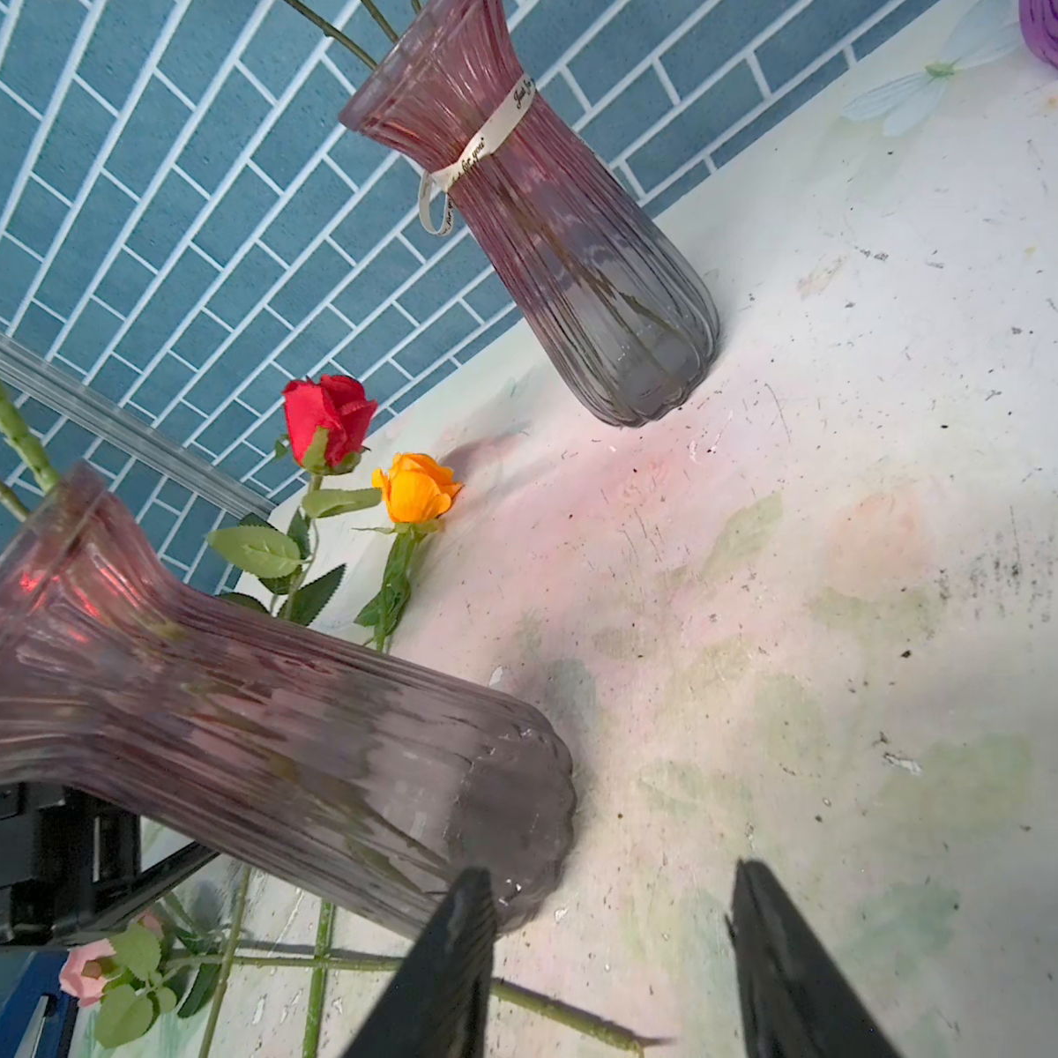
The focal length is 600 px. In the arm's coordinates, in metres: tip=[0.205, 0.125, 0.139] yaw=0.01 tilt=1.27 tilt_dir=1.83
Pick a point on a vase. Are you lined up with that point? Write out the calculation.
Vase: at (362, 773)
Where the gripper would land if lowered vertically: (888, 988)
Offset right in the image ≈ -0.127 m
Offset up in the image ≈ 0.059 m
Image right, in the arm's axes = (cos(yaw), sin(yaw)) = (cos(0.01), sin(0.01)) = (1.000, 0.010)
Image up, in the arm's axes = (-sin(yaw), cos(yaw)) = (-0.010, 1.000)
Move = offset right × image right + offset up × image up = -0.127 × (1.000, 0.010) + 0.059 × (-0.010, 1.000) = (-0.128, 0.058) m
New position = tip + move = (0.205, 0.125) + (-0.128, 0.058) = (0.077, 0.183) m
Length of the move = √((-0.128)² + 0.058²) = 0.141 m
Lined up (within 0.02 m)? 0.141 ≥ 0.02, so no
